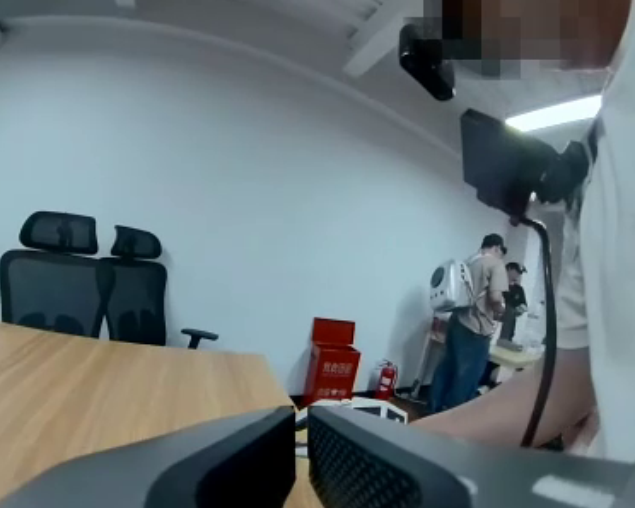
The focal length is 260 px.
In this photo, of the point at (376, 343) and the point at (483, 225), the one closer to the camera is the point at (376, 343).
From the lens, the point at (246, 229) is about 1.43m away.
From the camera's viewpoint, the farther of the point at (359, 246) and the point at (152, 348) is the point at (359, 246).
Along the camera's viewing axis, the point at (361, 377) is 1.82m out.
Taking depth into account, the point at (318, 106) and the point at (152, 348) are 1.59m apart.
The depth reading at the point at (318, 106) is 1.55m.
